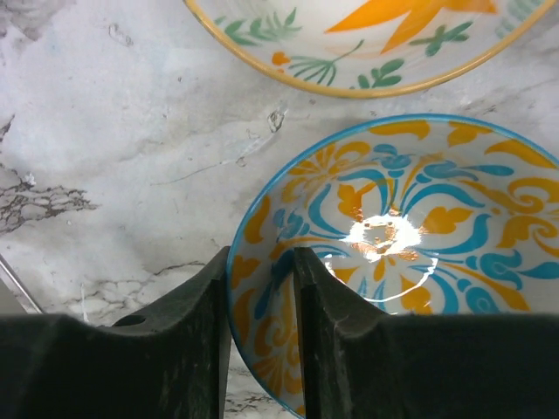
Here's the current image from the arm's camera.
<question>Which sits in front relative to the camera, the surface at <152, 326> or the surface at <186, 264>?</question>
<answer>surface at <152, 326></answer>
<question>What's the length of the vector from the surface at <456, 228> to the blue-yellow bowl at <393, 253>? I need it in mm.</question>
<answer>29</answer>
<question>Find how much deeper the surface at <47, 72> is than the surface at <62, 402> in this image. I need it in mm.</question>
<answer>128</answer>
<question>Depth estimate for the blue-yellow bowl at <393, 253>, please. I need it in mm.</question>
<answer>157</answer>
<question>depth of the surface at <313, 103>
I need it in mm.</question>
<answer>151</answer>
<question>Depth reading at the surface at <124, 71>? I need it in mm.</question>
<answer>156</answer>
